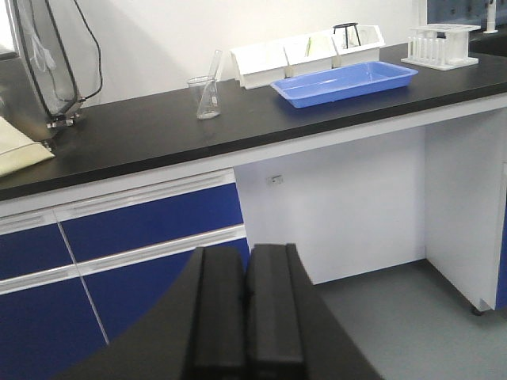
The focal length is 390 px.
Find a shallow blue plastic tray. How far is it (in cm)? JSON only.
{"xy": [322, 83], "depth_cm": 113.1}
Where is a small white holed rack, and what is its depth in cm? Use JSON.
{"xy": [439, 45], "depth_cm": 105.9}
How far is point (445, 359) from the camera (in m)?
1.109
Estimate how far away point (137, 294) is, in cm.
93.8
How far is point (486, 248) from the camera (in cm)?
112.0
